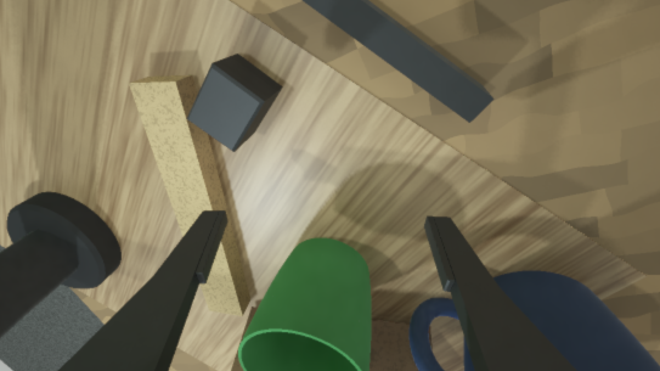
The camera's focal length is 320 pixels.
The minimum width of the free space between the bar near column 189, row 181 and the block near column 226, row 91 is 0.009 meters.
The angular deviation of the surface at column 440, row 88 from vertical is 90°.
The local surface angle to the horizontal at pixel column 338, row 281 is 85°.
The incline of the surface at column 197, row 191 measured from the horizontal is 0°.
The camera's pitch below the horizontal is 56°.
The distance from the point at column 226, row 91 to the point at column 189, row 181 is 0.076 meters.
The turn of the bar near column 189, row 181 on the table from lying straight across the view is 86°.
